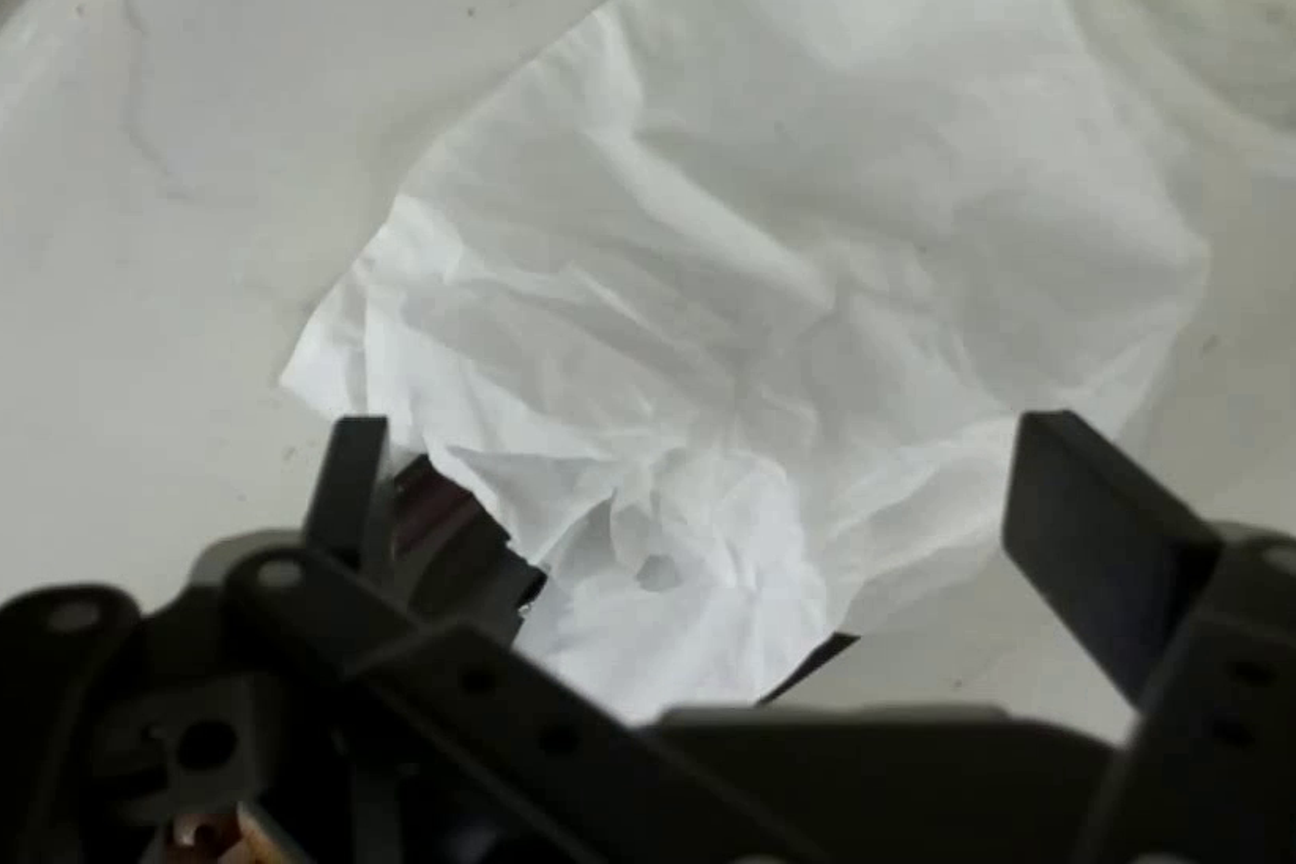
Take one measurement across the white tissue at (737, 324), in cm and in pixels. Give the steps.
Actual size: about 13.7 cm
Endpoints: (508, 530), (1075, 24)
Apparent size = sqrt((1075 - 508)^2 + (530 - 24)^2) = 760 px
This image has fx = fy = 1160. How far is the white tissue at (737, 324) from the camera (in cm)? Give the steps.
Depth = focal length * actual size / apparent size = 1160 * 13.7 / 760 = 20.9 cm
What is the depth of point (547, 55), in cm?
19.6
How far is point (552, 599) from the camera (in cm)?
23.8
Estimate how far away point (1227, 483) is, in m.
0.295
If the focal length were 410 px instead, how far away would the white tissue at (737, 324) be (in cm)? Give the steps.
Depth = focal length * actual size / apparent size = 410 * 13.7 / 760 = 7.4 cm
